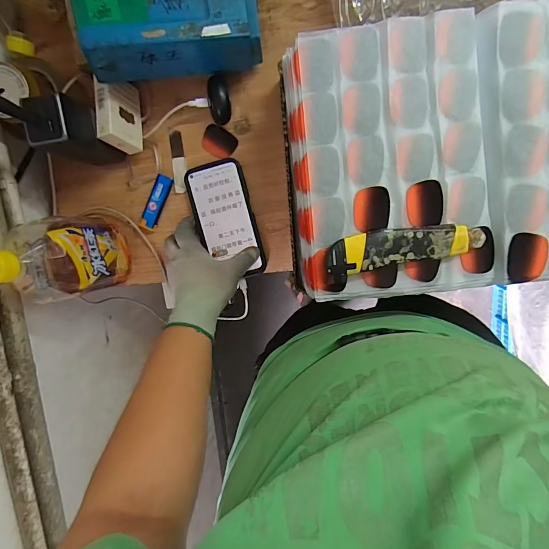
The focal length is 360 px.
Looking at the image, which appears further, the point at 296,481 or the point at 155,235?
the point at 155,235

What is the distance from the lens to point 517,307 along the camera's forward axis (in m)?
1.077

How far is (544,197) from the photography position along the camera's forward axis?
0.358 metres

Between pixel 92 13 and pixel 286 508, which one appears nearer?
pixel 286 508

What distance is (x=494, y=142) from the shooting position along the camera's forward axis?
0.356m

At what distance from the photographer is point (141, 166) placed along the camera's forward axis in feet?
1.670

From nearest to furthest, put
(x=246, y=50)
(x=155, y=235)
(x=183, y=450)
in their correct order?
(x=183, y=450) < (x=246, y=50) < (x=155, y=235)

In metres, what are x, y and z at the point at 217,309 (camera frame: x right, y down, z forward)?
(-0.069, 0.042, 0.431)

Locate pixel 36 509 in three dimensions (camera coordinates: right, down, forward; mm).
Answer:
(-294, 290, 439)

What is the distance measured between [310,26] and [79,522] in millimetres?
588

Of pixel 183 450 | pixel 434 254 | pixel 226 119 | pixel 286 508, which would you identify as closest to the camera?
pixel 286 508

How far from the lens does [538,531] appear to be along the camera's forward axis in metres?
0.185

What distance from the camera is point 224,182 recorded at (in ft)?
1.619

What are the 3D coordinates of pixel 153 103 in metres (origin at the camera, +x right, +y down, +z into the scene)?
(-0.170, -0.240, 0.499)

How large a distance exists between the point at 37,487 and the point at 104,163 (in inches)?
16.91

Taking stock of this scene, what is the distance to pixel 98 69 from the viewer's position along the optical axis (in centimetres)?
40.5

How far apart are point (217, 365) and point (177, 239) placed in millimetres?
951

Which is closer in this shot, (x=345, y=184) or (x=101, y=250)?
(x=345, y=184)

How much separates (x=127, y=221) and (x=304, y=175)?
293 millimetres

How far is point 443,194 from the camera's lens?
1.208 ft

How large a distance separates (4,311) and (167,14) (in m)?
0.384

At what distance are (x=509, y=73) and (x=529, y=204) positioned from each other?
129 mm

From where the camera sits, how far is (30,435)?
442mm
